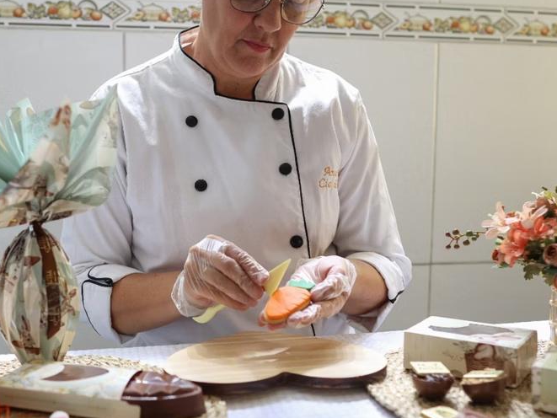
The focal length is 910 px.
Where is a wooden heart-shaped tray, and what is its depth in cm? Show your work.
Position in the image: (274, 361)
Edges: (165, 364), (383, 361)
Apparent span = √((383 − 165)² + (364 − 361)²) = 218 px
Actual span ≈ 30.5 cm
Depth = focal length × actual span / apparent span = 910 × 30.5 / 218 = 127.3 cm
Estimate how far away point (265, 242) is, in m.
1.64
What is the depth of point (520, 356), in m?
1.21
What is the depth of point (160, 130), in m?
1.65
